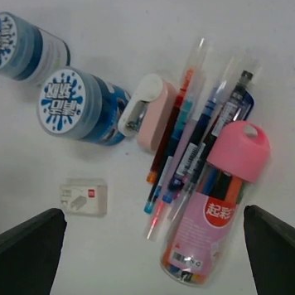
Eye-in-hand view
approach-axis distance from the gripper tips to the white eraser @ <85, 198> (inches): 4
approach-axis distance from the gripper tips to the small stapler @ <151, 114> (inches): 6
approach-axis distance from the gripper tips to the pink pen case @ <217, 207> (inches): 2
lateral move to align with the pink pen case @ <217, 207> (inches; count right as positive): +2
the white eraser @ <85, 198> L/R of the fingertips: left
